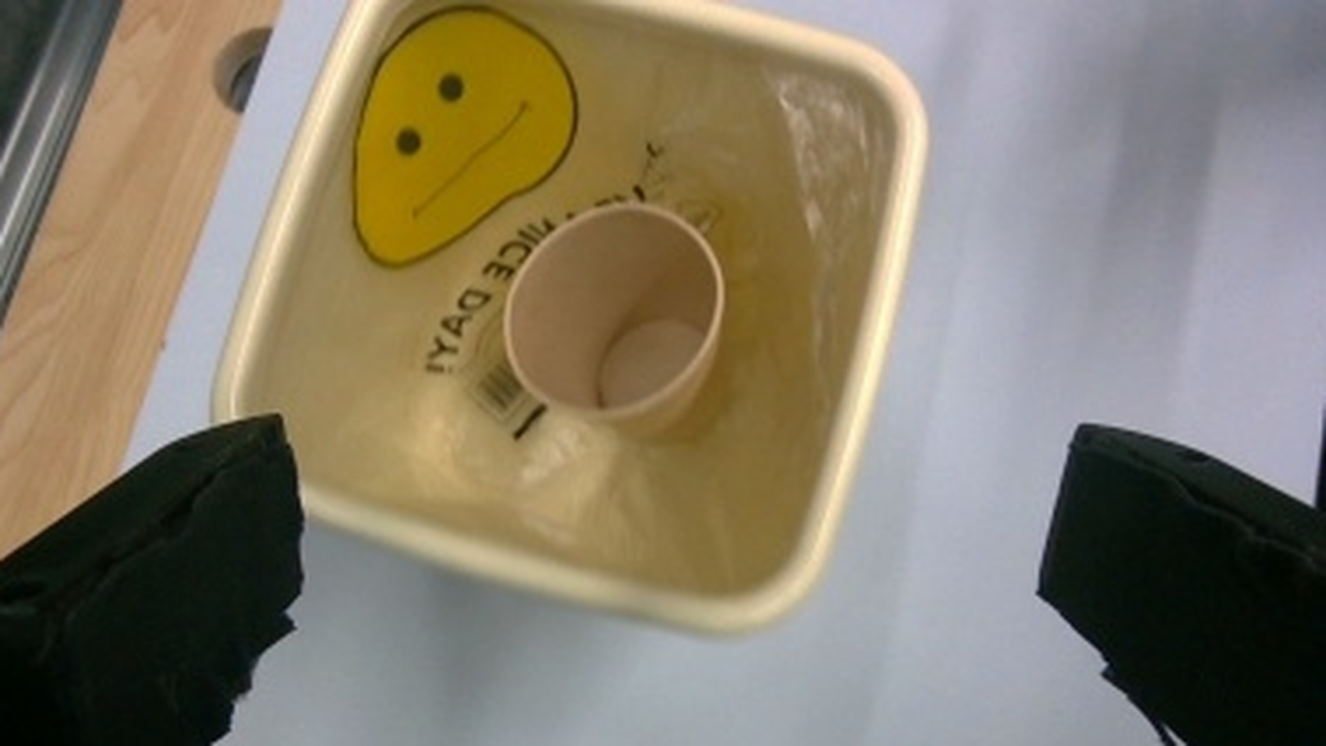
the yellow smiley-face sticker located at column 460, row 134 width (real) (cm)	7.2
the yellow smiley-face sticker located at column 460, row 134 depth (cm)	23.5
